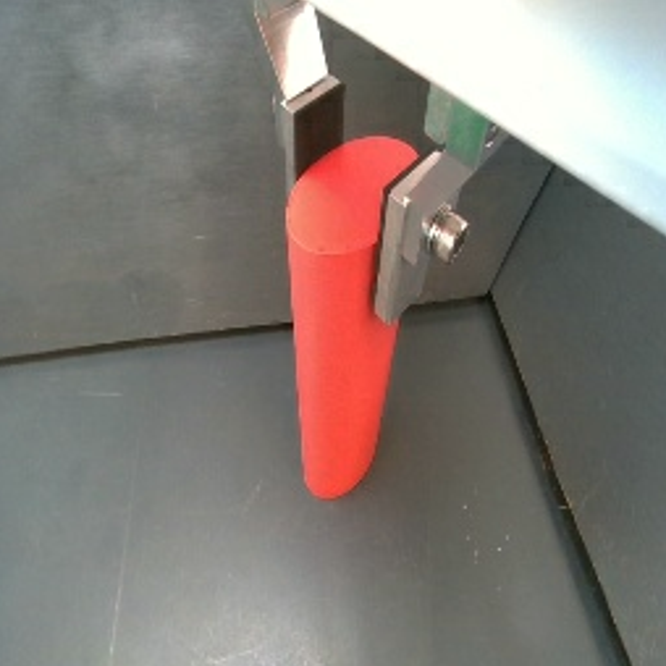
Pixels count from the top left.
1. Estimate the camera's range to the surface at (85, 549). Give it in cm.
22.7
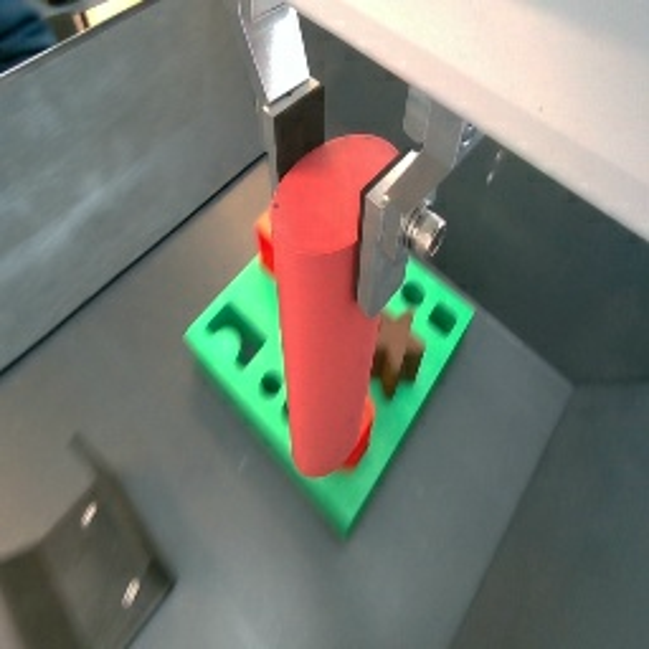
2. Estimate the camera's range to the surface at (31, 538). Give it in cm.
38.7
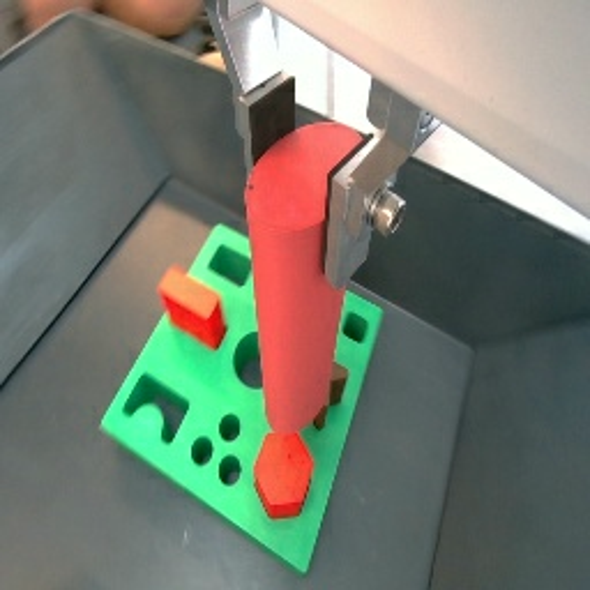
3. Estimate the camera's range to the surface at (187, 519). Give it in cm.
37.3
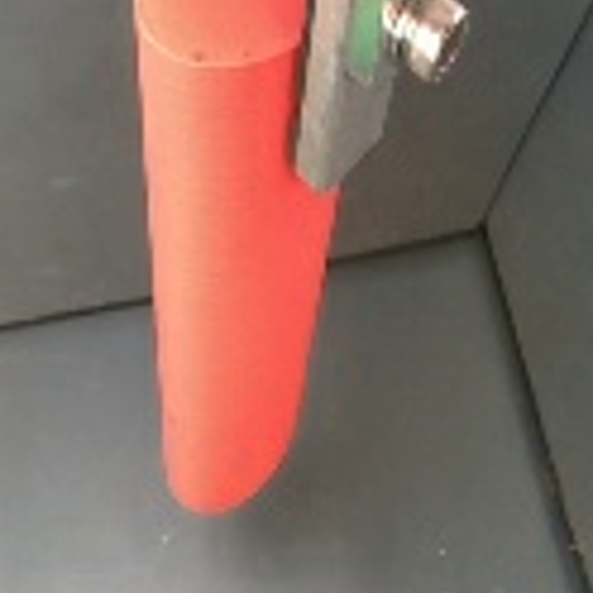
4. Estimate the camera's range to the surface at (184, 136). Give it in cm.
13.7
